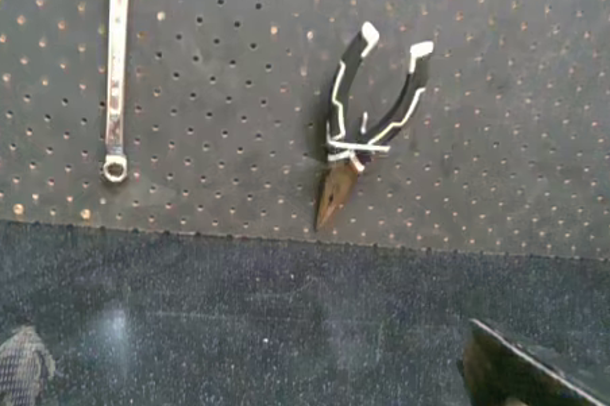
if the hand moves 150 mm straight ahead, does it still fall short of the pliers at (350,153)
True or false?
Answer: true
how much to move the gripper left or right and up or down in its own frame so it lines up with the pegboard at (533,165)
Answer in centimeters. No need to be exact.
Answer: right 23 cm, down 7 cm
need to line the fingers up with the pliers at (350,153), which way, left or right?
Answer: right
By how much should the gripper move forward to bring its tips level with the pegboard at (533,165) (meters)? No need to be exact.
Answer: 0.28 m
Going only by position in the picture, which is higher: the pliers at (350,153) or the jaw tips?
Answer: the pliers at (350,153)
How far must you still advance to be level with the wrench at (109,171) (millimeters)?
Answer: 230 mm
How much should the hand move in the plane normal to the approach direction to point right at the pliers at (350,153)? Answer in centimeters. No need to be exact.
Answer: right 6 cm, down 4 cm
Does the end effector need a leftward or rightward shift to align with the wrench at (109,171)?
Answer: left
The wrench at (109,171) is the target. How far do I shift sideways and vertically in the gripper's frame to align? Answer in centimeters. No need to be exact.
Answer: left 12 cm, down 6 cm
